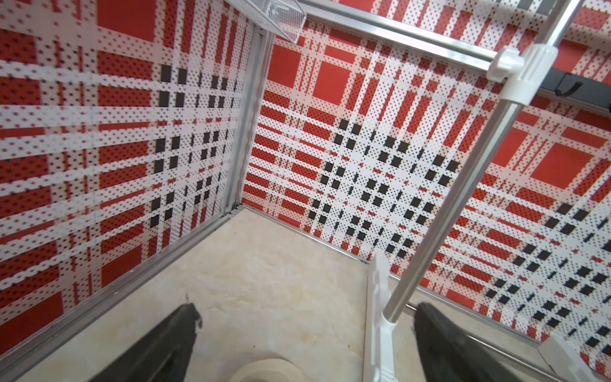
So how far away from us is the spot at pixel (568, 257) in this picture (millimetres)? 495 mm.
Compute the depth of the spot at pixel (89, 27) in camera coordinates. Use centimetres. 22.2 cm.
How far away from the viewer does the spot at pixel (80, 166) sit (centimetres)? 26.2 cm.
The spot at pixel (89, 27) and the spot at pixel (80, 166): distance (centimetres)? 14.0 cm.
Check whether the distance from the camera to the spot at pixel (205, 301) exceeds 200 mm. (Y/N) Y.
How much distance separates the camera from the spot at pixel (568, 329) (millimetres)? 541 mm.
